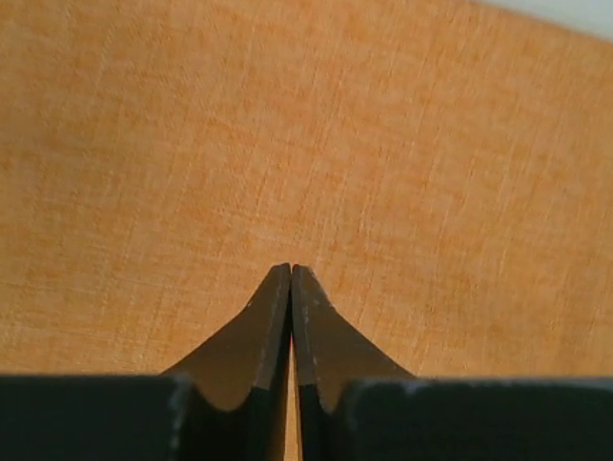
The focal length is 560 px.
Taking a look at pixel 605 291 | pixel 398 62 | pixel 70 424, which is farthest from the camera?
pixel 605 291

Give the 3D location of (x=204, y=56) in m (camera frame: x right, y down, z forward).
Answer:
(-0.046, -0.078, 0.248)

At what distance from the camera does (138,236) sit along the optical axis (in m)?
0.247

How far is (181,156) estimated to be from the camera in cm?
24.9

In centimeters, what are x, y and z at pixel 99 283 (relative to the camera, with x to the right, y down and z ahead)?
(-9.2, 2.3, 24.6)

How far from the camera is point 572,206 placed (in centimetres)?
30.3

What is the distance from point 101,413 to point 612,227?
0.334 m

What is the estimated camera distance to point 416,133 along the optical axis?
0.275 meters

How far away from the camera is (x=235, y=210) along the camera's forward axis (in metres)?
0.256

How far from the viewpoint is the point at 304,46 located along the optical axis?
25.7cm

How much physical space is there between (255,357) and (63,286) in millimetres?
185

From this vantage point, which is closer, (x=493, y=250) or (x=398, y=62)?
(x=398, y=62)

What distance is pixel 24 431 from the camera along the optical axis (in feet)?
0.105

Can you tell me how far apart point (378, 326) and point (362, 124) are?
0.325 feet

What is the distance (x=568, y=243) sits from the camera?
30.5 centimetres

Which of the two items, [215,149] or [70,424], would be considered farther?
[215,149]

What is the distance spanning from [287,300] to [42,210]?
16.3 cm

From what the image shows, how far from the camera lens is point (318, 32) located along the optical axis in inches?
10.15

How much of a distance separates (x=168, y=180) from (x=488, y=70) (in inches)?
6.58

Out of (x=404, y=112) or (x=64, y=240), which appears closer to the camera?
(x=64, y=240)

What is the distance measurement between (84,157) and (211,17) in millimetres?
84

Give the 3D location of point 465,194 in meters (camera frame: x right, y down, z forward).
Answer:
(0.081, -0.018, 0.285)

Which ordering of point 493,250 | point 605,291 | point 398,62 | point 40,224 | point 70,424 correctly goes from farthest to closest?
1. point 605,291
2. point 493,250
3. point 398,62
4. point 40,224
5. point 70,424
